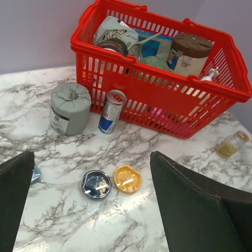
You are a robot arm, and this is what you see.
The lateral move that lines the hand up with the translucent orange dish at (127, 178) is 7.6 cm right.
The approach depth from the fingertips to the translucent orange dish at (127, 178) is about 16.3 cm.
